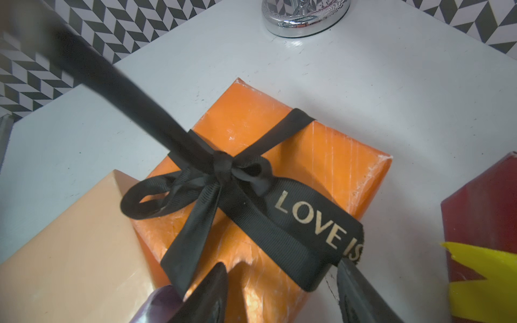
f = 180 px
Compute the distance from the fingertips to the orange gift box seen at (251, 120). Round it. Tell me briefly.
I'd put it at 10 cm.
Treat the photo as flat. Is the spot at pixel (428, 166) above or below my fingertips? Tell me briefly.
The spot at pixel (428, 166) appears above the fingertips in the photo.
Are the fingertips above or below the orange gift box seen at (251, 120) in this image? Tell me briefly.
In the image, the fingertips are below the orange gift box seen at (251, 120).
